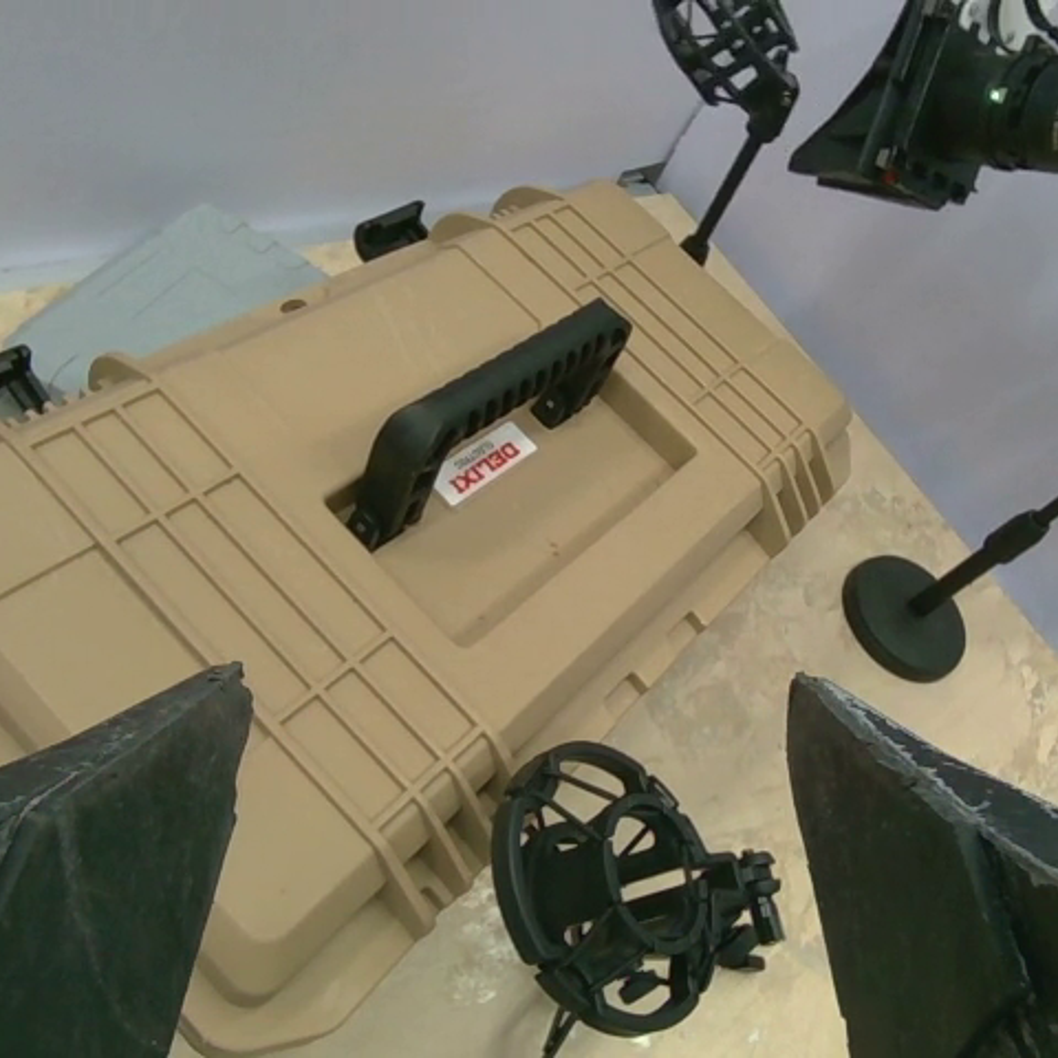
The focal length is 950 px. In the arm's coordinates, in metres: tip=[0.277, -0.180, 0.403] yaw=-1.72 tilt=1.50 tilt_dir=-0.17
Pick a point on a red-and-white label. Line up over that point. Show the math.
Red-and-white label: pixel (492, 463)
Going straight down, the gripper lands at: (320, 975)
Offset right in the image ~ 0.041 m
Offset up in the image ~ 0.214 m
Image right, in the arm's axes = (cos(yaw), sin(yaw)) = (cos(-1.72), sin(-1.72)) = (-0.149, -0.989)
Image up, in the arm's axes = (-sin(yaw), cos(yaw)) = (0.989, -0.149)
Move = offset right * image right + offset up * image up = 0.041 * (-0.149, -0.989) + 0.214 * (0.989, -0.149) = (0.206, -0.072) m
Goal = tip + move = (0.277, -0.180) + (0.206, -0.072) = (0.483, -0.252) m
Distance to move = sqrt(0.206**2 + (-0.072)**2) = 0.218 m
Lined up before the move (within 0.02 m)? 0.218 >= 0.02, so no
